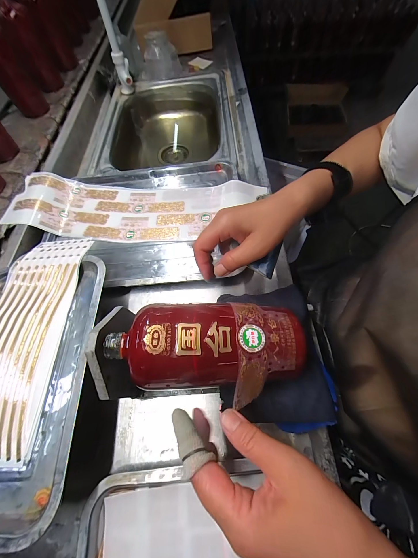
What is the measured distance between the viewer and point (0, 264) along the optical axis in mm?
390

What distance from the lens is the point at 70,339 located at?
0.293 meters

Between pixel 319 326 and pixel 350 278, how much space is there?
0.083 meters

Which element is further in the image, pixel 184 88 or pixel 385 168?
pixel 184 88

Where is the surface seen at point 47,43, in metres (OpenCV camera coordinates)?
(-0.522, -0.759, 0.705)

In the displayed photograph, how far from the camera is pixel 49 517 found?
0.197 meters

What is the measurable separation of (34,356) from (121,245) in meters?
0.224

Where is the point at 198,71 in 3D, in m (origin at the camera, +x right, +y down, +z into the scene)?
(-0.034, -0.695, 0.735)

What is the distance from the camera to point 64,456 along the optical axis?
0.217 metres

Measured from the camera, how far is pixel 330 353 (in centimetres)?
30.2

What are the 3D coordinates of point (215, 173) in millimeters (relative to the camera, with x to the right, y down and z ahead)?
(14, -233, 481)

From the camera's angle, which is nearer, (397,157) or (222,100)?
(397,157)

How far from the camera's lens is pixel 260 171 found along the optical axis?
18.56 inches

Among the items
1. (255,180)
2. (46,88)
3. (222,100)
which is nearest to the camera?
(255,180)

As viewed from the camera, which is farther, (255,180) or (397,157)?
(255,180)

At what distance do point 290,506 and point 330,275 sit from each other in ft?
0.997

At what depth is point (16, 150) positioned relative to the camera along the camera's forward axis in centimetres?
56.4

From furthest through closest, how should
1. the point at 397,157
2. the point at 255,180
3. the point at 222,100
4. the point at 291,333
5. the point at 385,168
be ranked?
the point at 222,100, the point at 255,180, the point at 385,168, the point at 397,157, the point at 291,333

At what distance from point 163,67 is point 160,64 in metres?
0.014

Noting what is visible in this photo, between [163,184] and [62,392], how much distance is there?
0.420m

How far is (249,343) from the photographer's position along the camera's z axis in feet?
0.643

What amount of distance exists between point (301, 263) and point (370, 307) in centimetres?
27.7

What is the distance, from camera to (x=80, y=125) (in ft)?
2.055
